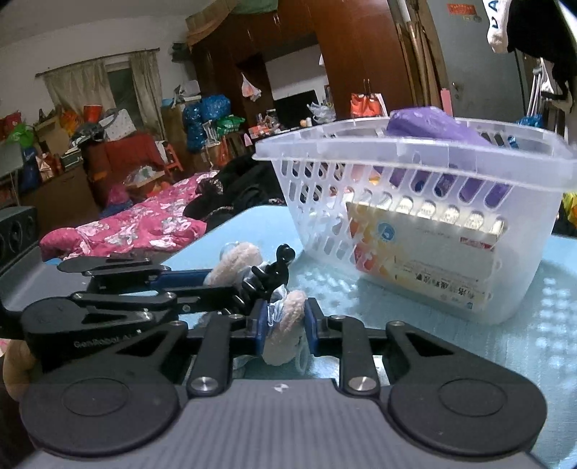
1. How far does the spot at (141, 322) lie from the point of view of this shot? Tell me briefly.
Roughly 0.12 m from the viewpoint.
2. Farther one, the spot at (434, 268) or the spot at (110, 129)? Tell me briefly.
the spot at (110, 129)
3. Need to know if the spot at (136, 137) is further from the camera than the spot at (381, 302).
yes
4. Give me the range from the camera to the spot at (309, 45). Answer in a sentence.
It's 2.47 m away.
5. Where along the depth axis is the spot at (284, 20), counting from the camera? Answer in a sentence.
Its depth is about 2.11 m.
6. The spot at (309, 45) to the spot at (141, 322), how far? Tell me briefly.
3.29 m
